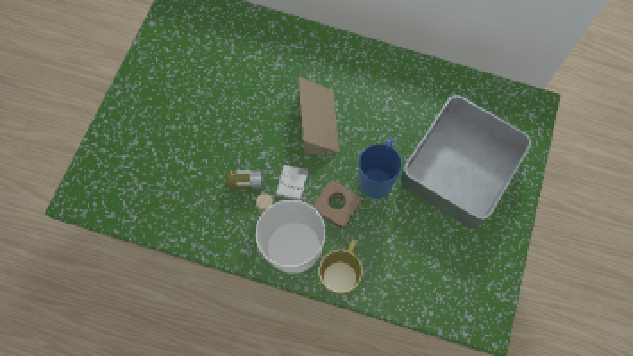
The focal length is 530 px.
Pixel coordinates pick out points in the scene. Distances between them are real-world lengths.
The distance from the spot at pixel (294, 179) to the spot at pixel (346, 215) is 4.7in.
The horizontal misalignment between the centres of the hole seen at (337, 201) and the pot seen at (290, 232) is 4.6in.
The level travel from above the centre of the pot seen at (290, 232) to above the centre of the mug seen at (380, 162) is 7.8in.
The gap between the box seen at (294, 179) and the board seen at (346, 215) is 1.1in.
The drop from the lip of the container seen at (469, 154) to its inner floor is 2.3in.
